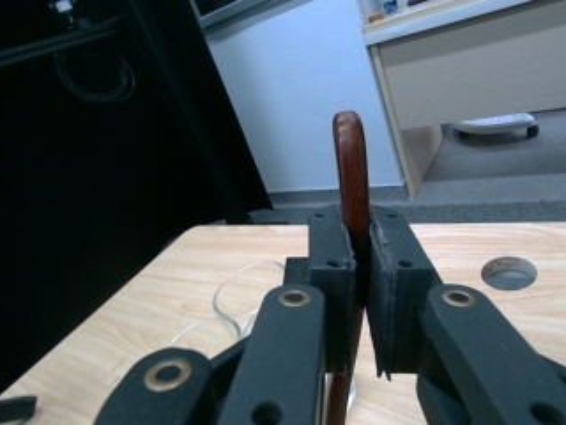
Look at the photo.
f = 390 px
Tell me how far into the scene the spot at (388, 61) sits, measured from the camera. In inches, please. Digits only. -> 54.4
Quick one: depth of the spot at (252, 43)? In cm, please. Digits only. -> 161.0
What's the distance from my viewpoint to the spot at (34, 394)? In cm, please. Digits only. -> 48.7
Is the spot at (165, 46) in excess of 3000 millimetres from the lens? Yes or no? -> No.
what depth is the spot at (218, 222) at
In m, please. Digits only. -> 1.890
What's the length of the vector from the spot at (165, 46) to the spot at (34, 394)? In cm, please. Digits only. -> 130.5
